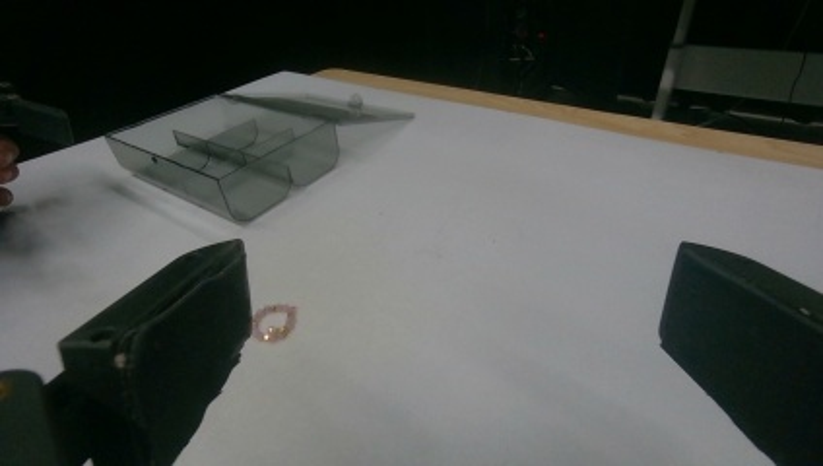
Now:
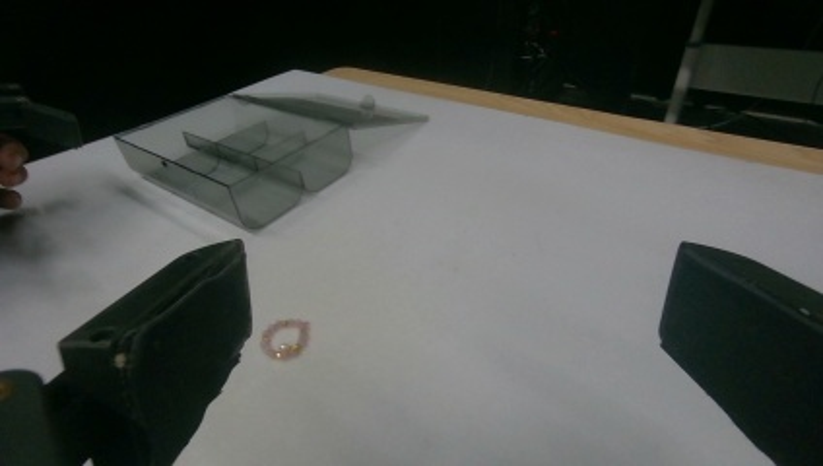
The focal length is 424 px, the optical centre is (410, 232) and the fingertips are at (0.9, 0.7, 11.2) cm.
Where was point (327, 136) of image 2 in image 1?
[313, 132]
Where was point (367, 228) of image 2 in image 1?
[354, 219]
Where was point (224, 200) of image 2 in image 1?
[214, 195]
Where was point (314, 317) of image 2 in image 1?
[301, 302]
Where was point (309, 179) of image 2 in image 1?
[297, 174]
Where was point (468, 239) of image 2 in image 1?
[454, 229]
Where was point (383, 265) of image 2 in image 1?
[369, 253]
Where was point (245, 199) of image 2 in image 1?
[234, 193]
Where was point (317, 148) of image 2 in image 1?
[304, 144]
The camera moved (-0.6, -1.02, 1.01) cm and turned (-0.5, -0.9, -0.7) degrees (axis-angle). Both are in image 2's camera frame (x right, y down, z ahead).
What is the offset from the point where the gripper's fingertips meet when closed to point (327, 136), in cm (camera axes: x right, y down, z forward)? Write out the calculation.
Same point in image 1: (313, 132)
Lens distortion: small
Without the rotation = (313, 132) rotated by (0.5, 0.9, 0.7) degrees = (321, 127)
Shift in y = 127 - 136 = -9 px, too small to triangulate
Estimated depth ≈ 34.9 cm
Right of the camera = (x - centre x) * depth / focal length = (327 - 410) * 34.9 / 424 = -6.8 cm
Down from the camera = (y - centre y) * depth / focal length = (136 - 232) * 34.9 / 424 = -7.9 cm
Offset = (right, down, depth) - fingertips = (-6.8, -7.9, 34.9) - (0.9, 0.7, 11.2) = (-7.7, -8.6, 23.7) cm
Is that point where the fingertips would close? no
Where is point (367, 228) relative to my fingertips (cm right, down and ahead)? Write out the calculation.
Same point in image 1: (354, 219)
Lens distortion: small
Without the rotation = (354, 219) rotated by (0.5, 0.9, 0.7) degrees = (361, 215)
Shift in y = 215 - 228 = -13 px
Pixels from centre = 215 - 232 = -17 px
Depth = (focal length * move down - pixels from centre * move ahead) / shift = (424 * (-1.02) - (-17) * 1.01) / (-13) = (-432.48 - (-17.17)) / (-13) = -415.31 / (-13) = 31.9 cm
Right of the camera = (x - centre x) * depth / focal length = (367 - 410) * 31.9 / 424 = -3.2 cm
Down from the camera = (y - centre y) * depth / focal length = (228 - 232) * 31.9 / 424 = -0.3 cm
Offset = (right, down, depth) - fingertips = (-3.2, -0.3, 31.9) - (0.9, 0.7, 11.2) = (-4.1, -1.0, 20.7) cm
Is that point where the fingertips would close? no
